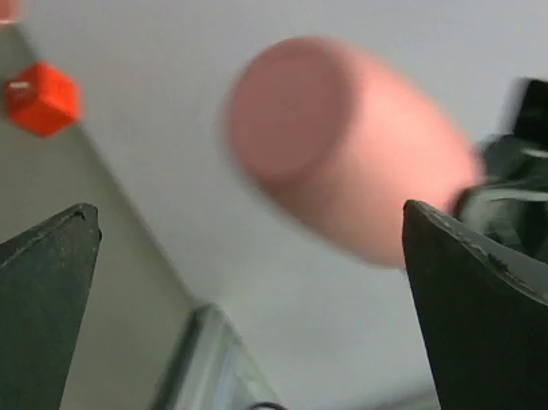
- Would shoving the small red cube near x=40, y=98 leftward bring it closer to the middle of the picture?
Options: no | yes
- no
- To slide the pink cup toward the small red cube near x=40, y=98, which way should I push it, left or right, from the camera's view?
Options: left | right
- left
